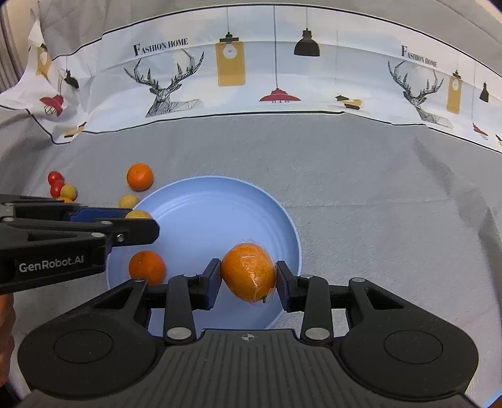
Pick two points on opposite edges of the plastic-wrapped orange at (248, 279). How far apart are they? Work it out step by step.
Physical span ≈ 3.7 cm
Endpoints: (248, 242), (248, 302)
Span in the image = 302 - 242 = 60 px
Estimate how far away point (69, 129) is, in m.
0.437
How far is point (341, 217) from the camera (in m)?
0.272
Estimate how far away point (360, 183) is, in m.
0.302
